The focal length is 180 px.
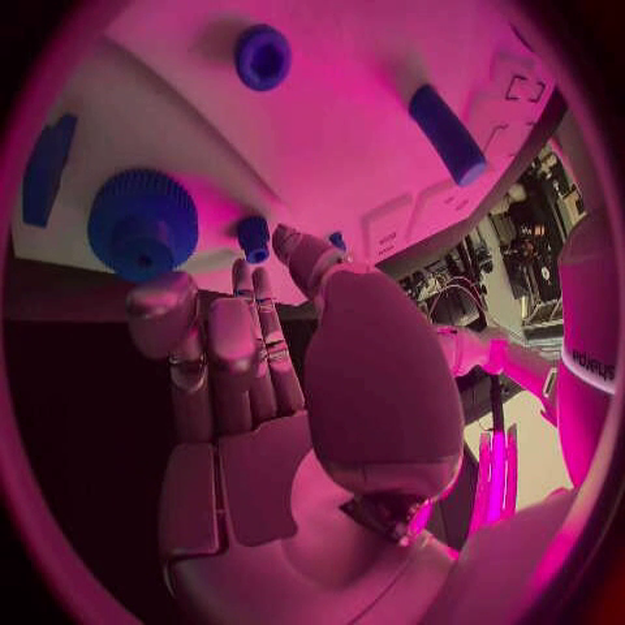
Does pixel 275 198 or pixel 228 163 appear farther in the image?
pixel 275 198

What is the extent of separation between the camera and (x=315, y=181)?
0.291ft

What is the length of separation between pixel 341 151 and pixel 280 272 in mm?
131

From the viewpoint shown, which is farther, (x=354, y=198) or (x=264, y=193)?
(x=354, y=198)

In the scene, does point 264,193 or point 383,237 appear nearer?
point 264,193

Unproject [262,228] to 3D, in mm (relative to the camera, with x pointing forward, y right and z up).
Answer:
(108, -30, 44)

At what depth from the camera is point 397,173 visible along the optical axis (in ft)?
0.335

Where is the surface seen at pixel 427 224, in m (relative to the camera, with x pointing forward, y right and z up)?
(0.200, 0.167, 0.098)

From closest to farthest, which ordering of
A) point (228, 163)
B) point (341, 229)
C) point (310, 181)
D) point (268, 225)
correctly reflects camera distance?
1. point (228, 163)
2. point (310, 181)
3. point (268, 225)
4. point (341, 229)

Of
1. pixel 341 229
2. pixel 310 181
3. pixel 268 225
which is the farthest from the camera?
pixel 341 229

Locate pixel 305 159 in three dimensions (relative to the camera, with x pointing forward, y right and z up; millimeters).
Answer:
(71, -1, 58)

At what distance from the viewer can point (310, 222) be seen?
0.129 m

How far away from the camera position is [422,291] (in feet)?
4.270

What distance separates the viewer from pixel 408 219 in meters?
0.169

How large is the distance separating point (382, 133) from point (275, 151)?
0.054 metres

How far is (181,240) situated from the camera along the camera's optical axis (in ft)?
0.228

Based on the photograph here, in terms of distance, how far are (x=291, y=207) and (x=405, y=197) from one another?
10.9 cm

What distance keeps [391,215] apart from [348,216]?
0.148 ft

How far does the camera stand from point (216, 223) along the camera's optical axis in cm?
9.5

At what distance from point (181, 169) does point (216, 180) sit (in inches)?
0.71

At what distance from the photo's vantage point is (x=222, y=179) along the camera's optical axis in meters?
0.070

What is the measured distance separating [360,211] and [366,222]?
0.69 inches

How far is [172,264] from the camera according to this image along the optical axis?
0.236 ft
